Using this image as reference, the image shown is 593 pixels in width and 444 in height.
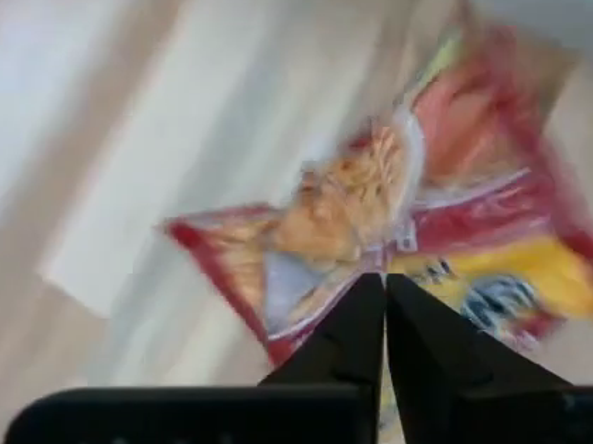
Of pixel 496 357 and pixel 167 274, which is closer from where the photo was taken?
pixel 496 357

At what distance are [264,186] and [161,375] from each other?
0.370 ft

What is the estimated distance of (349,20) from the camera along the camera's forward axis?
22.8cm

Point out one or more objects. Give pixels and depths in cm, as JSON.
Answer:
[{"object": "red-orange packet", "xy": [435, 212], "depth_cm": 20.9}]

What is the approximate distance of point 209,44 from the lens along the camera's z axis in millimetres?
243

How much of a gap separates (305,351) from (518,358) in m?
0.03

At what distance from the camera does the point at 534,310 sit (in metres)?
0.20

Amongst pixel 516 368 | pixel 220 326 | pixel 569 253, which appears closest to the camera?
pixel 516 368

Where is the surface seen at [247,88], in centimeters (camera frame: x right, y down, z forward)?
(-2.5, -6.9, 23.9)

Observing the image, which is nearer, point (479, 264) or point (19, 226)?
point (479, 264)

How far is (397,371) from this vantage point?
0.09m

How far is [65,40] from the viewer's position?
26.1 cm

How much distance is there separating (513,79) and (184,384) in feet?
0.73

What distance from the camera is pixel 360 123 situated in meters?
0.23

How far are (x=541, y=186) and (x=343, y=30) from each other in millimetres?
123

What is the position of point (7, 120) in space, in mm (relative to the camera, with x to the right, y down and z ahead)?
(-162, -58, 273)

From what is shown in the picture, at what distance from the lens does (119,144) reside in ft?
0.84

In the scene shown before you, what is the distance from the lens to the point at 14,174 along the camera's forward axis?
0.890 ft
